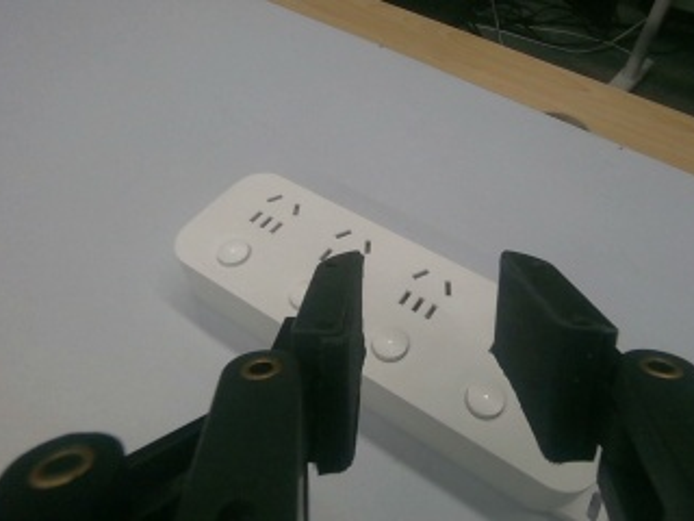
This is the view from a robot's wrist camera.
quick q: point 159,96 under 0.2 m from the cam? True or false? false
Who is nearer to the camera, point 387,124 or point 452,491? Closer: point 452,491
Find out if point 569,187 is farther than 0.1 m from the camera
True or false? true
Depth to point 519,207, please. About 0.270 m.
